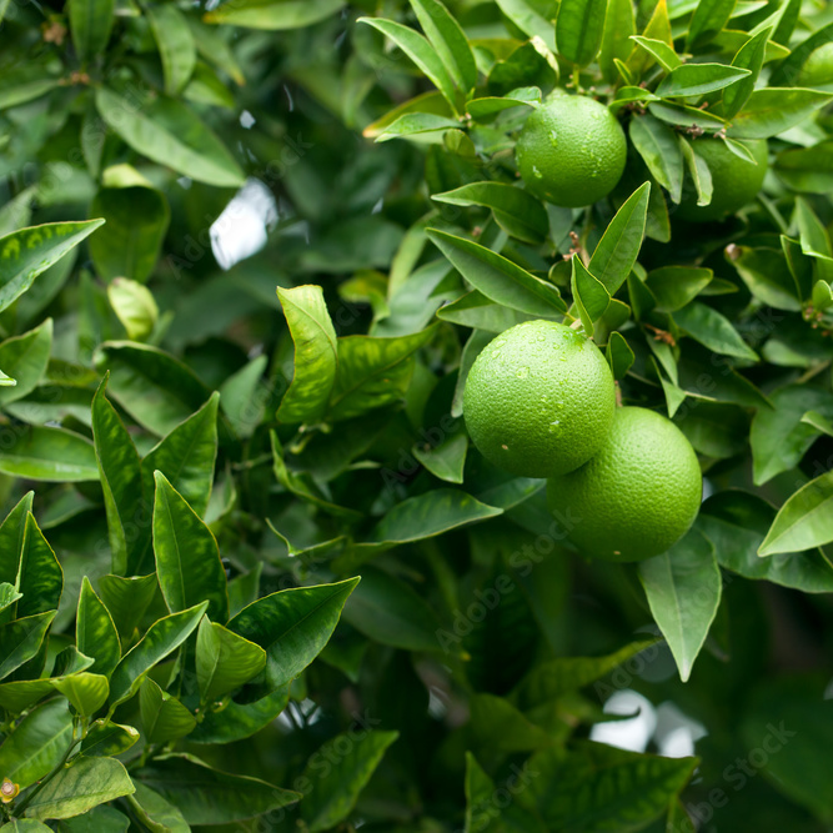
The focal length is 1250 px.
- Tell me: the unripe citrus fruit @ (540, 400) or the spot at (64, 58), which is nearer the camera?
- the unripe citrus fruit @ (540, 400)
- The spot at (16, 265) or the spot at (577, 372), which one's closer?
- the spot at (577, 372)
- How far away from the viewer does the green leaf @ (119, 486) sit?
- 53.0 centimetres
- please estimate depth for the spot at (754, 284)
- 56.3 centimetres
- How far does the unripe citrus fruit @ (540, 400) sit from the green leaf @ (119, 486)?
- 19.6 centimetres
